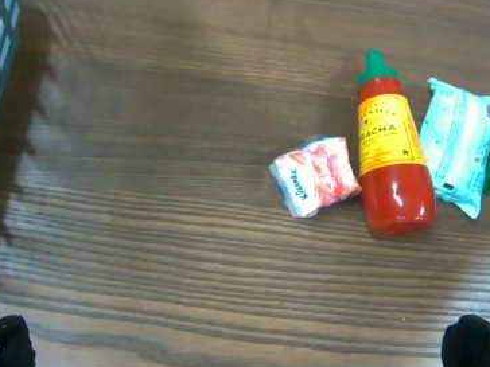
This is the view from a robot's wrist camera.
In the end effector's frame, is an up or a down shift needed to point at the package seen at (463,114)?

Down.

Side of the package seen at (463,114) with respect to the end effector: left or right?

Right.

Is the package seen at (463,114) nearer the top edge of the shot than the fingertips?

Yes.

